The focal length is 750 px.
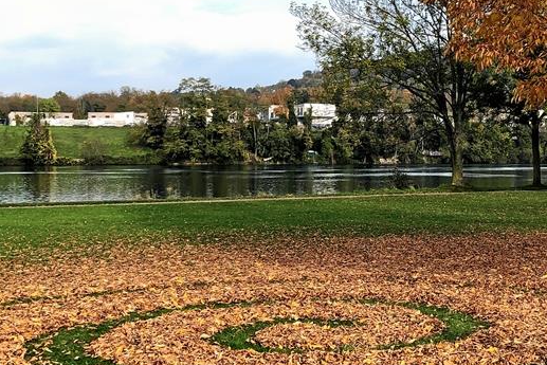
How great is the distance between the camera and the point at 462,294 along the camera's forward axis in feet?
40.1

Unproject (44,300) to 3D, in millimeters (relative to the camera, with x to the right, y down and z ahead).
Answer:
(-3687, 1966, 13061)

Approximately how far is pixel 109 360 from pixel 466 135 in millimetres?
50684

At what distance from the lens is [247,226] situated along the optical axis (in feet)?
75.1

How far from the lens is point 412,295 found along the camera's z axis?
12302mm

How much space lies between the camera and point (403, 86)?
144 ft

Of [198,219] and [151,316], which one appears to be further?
[198,219]

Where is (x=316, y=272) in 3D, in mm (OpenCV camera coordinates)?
(866, 1779, 14856)

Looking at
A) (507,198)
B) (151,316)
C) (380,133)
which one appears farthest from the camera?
(380,133)

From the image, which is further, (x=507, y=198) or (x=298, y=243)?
(x=507, y=198)

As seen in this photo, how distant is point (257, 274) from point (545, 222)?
1181 centimetres

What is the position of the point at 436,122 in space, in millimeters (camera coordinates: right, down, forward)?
(11079, -4129, 50486)

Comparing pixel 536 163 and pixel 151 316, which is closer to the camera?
pixel 151 316

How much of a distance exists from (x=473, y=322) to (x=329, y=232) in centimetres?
1095

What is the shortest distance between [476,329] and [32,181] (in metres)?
53.6

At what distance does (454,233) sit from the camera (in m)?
20.5

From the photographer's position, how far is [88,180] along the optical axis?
202ft

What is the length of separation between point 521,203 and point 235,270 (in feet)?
57.9

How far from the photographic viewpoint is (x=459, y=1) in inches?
487

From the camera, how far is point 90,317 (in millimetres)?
11617

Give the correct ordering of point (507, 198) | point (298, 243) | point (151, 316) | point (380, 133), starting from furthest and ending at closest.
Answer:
point (380, 133) > point (507, 198) > point (298, 243) > point (151, 316)

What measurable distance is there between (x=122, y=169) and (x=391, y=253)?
223 feet

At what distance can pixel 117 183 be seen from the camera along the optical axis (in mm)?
56668
